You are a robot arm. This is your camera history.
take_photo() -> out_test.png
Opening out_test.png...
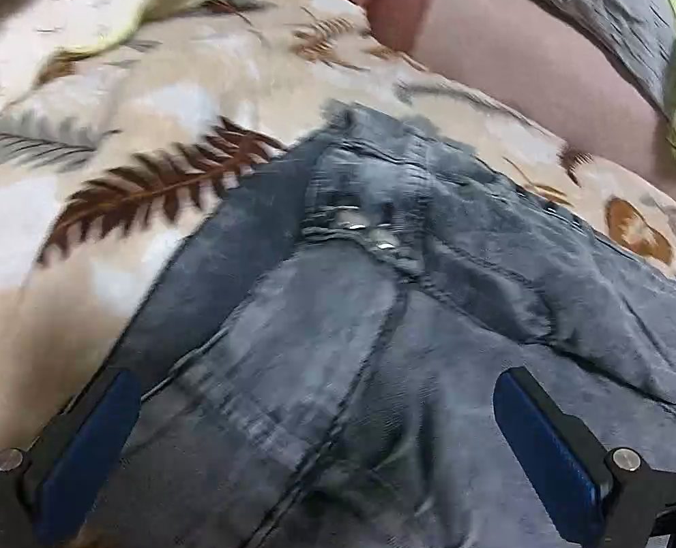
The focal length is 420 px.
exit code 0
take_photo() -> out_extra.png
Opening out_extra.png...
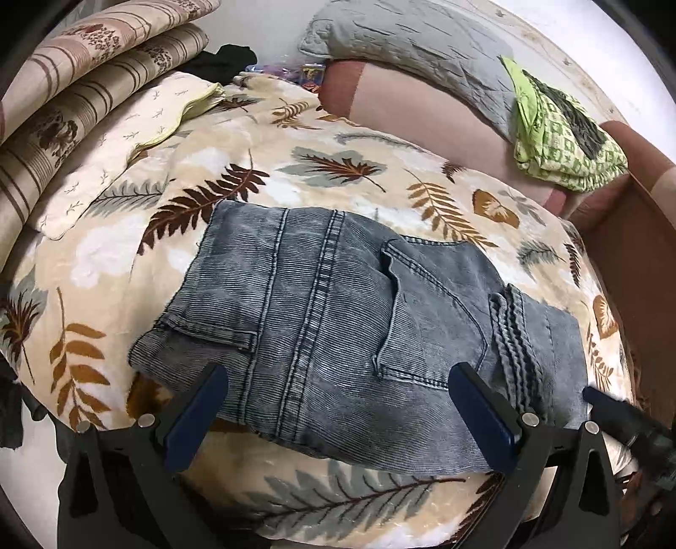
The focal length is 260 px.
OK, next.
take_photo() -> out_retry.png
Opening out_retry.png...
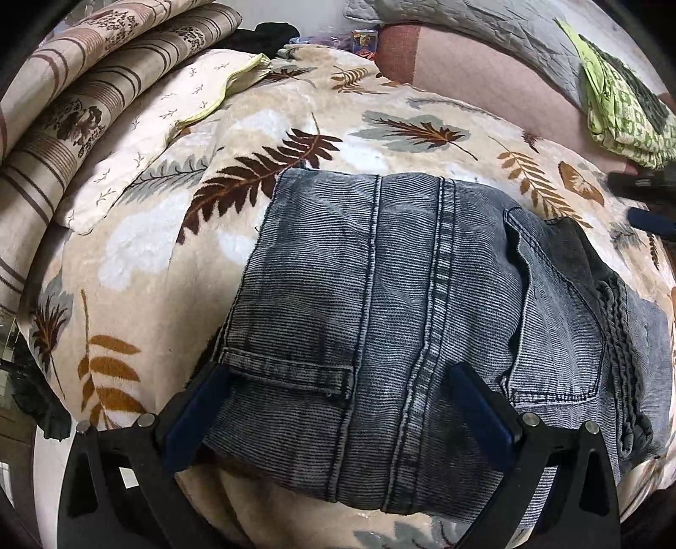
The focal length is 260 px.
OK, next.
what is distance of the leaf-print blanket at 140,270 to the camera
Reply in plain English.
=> Roughly 144 millimeters.
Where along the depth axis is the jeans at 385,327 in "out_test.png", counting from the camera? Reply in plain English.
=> Close to 187 millimeters.
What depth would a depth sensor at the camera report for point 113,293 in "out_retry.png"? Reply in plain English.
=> I'd say 133 millimeters.
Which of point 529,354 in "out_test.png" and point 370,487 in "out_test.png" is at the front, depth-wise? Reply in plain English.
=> Going with point 370,487 in "out_test.png".
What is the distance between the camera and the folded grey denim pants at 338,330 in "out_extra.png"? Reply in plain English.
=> Its depth is about 158 millimeters.
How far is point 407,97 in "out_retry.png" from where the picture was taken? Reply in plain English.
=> 336 millimeters from the camera.
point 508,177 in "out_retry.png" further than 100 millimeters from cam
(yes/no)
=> Yes
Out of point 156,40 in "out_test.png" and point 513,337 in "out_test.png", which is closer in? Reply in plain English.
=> Point 513,337 in "out_test.png" sits closer.
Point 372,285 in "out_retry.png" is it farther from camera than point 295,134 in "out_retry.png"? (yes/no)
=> No
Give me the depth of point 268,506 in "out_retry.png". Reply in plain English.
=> 92 millimeters, roughly.
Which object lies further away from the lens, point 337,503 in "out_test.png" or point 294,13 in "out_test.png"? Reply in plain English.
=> It's point 294,13 in "out_test.png".
